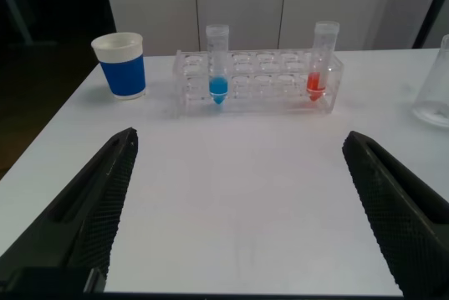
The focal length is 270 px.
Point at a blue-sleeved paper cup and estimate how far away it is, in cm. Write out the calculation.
Pixel: (128, 69)
Opposite edges: (116, 33), (120, 98)
Apparent size = sqrt((120 - 116)^2 + (98 - 33)^2) = 65 px
Real size ≈ 10.7 cm
Depth = focal length * real size / apparent size = 270 * 10.7 / 65 = 44.4 cm
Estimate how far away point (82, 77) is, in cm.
232.3
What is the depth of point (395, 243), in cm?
8.2
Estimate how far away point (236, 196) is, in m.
0.295
